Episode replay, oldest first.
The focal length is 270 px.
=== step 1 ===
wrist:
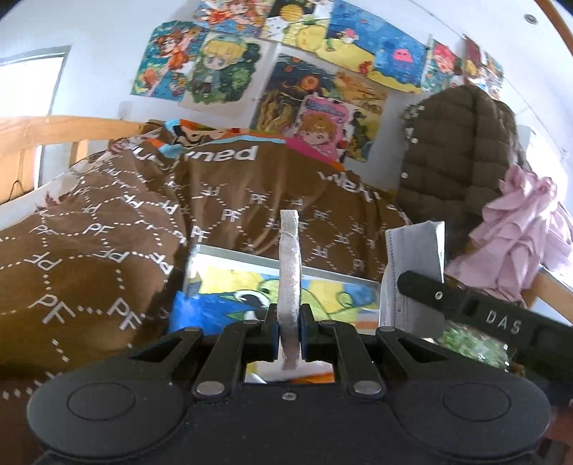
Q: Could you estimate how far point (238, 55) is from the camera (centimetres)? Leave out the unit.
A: 87.8
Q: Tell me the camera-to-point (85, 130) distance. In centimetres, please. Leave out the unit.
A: 42.0
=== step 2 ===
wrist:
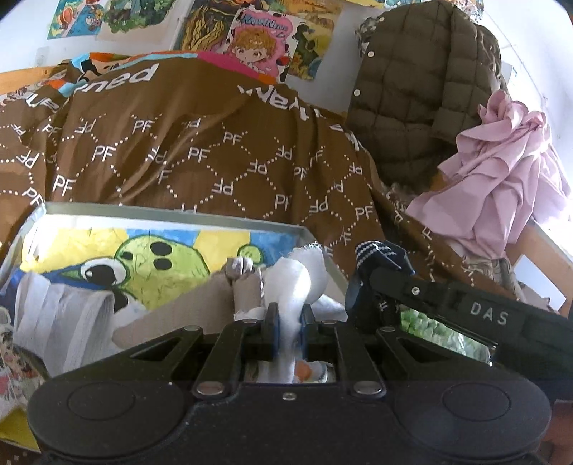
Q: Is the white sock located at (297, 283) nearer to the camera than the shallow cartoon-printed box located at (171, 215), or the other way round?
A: white sock
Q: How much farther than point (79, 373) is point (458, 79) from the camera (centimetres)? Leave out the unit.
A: 43.3
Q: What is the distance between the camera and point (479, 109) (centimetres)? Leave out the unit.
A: 44.5
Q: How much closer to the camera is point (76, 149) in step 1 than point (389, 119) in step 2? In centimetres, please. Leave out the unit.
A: 21.6
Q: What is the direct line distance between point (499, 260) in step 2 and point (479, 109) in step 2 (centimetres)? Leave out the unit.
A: 35.4
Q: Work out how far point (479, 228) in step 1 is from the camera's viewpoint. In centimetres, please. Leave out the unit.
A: 62.6
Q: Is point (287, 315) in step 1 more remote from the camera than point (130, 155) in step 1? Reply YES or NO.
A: NO
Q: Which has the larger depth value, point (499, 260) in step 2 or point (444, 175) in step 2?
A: point (444, 175) in step 2
